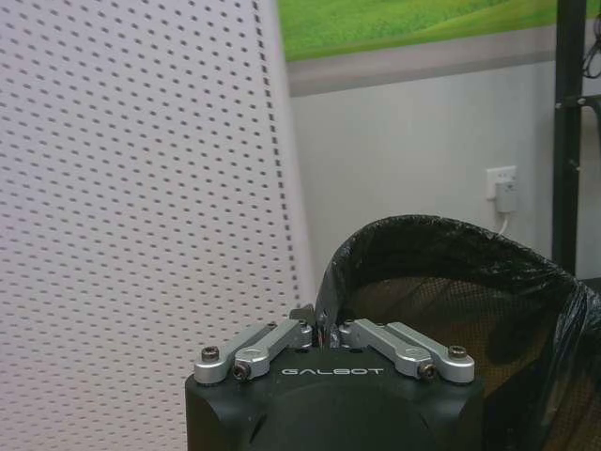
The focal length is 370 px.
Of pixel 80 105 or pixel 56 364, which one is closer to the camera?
pixel 80 105

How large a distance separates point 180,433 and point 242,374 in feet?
1.65

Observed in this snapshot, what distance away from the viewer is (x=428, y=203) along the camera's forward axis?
103.4cm

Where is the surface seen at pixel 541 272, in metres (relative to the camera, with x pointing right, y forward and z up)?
(0.177, 0.271, -0.029)

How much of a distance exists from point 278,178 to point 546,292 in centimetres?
31.2

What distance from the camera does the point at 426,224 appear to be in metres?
0.27

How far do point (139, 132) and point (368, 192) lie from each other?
0.69 m

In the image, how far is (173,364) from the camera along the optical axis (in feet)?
1.69

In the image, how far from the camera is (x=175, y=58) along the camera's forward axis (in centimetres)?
42.8

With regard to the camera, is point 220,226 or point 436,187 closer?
point 220,226

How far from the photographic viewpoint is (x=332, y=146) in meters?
0.99

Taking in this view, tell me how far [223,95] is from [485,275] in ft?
1.13

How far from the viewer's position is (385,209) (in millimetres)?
1028

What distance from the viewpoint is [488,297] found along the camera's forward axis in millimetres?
284

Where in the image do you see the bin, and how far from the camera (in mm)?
[451, 301], 289 mm

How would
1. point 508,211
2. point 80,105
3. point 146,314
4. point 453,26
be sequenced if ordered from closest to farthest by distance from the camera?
point 80,105 < point 146,314 < point 453,26 < point 508,211

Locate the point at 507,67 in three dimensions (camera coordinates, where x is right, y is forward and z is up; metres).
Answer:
(0.537, 0.955, 0.436)

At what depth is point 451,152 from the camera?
1.00 meters
